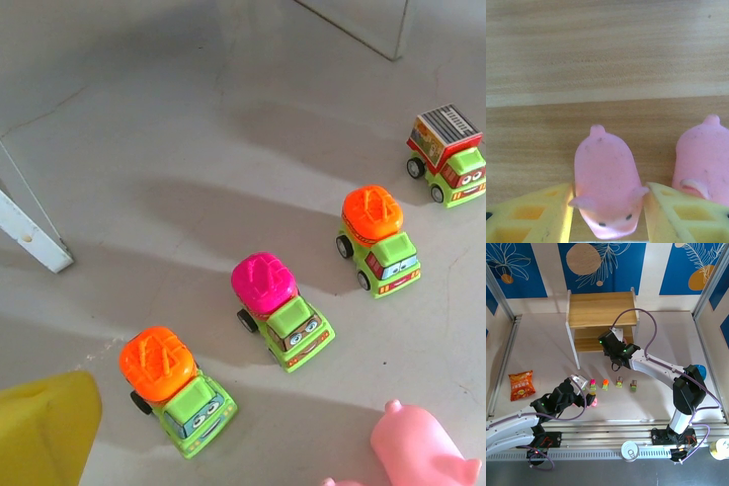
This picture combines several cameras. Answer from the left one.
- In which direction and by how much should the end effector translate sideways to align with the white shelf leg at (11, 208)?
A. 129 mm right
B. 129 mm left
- B
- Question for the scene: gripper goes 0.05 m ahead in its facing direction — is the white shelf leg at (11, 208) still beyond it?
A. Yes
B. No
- A
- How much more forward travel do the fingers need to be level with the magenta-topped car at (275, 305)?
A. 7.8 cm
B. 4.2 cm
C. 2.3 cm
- A
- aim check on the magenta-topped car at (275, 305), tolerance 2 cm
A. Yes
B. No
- B
